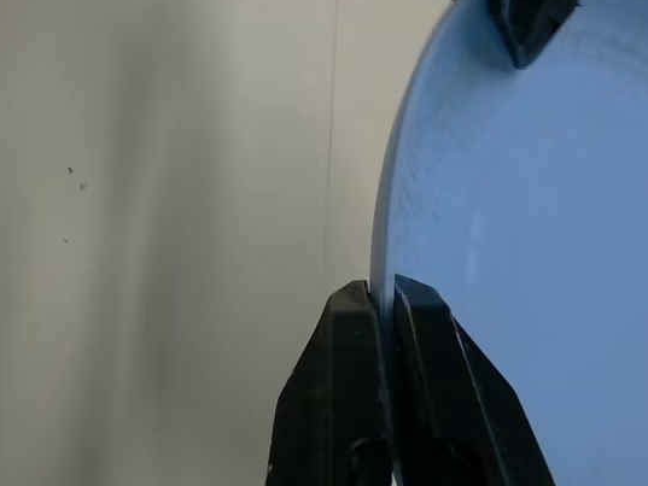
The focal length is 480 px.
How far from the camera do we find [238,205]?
253 millimetres

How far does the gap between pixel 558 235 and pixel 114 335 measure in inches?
6.45

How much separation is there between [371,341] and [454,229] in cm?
5.3

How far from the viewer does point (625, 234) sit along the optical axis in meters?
0.140

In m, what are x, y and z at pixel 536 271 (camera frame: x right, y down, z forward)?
(0.056, 0.008, 0.124)

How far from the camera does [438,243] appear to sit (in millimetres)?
112

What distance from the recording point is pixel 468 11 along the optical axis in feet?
0.343

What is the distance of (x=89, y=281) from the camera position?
18.6 cm

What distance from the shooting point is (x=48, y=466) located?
0.163m

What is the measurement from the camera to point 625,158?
144 millimetres

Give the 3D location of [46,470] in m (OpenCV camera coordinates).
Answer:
(-0.095, 0.078, 0.162)

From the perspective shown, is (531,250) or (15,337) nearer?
(531,250)

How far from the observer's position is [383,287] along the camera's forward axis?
3.24 inches

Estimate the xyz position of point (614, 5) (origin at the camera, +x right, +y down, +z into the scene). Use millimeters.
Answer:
(82, -67, 133)

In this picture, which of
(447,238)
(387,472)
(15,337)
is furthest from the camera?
(15,337)

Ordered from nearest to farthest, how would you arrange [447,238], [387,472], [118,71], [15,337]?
[387,472] → [447,238] → [15,337] → [118,71]

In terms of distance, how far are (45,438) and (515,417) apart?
0.163m

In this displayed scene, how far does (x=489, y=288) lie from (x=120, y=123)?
0.168 m

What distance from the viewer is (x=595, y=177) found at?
139 millimetres

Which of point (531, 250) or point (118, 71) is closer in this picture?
point (531, 250)

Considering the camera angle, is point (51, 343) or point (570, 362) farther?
point (51, 343)

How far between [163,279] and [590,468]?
171 millimetres
